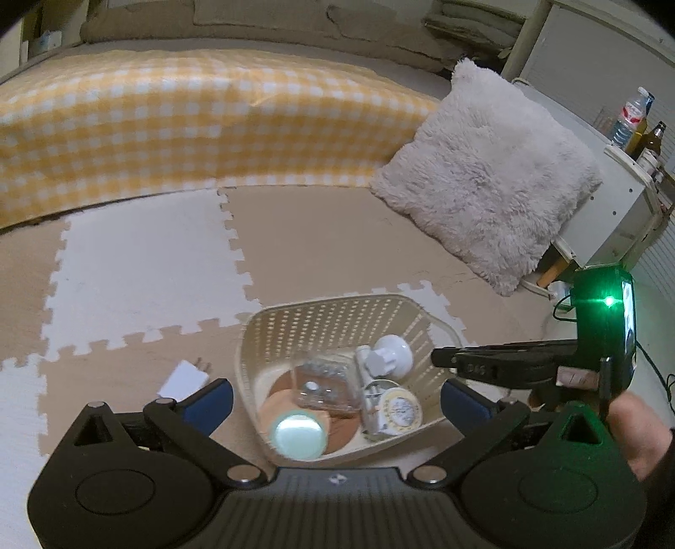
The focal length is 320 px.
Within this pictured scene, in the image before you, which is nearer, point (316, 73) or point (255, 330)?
point (255, 330)

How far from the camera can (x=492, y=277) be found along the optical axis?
53.8 centimetres

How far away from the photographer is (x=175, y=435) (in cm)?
7.3

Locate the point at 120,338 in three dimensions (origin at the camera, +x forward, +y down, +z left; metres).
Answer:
(0.297, 0.035, 0.246)

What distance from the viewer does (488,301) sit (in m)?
0.521

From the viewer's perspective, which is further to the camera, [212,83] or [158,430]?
[212,83]

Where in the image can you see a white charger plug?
[185, 375]

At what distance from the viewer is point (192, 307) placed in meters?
0.351

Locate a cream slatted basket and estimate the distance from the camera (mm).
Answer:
[337,302], 294 mm

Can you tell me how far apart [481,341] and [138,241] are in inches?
21.17

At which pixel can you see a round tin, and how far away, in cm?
(399,407), 29.5 cm

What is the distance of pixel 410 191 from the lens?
1.855ft

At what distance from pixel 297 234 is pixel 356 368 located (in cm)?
24.3

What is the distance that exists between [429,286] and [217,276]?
324 mm

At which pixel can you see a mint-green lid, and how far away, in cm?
(297, 435), 25.1 cm

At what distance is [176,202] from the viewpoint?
45.7 centimetres

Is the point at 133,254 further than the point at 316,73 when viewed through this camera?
No

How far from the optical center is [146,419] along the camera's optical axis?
0.081 meters

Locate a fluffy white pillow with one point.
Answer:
[484, 178]

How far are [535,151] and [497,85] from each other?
15.9 cm

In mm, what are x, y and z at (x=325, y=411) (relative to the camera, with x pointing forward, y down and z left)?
(289, 99, 11)

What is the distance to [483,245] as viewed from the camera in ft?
1.695
